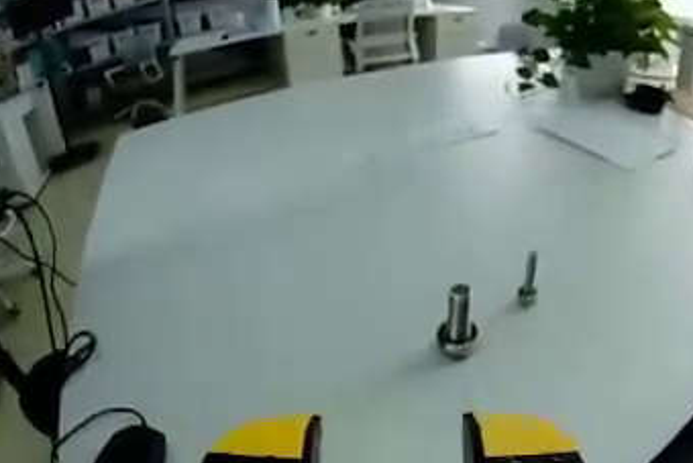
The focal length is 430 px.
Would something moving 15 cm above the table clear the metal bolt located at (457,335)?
yes
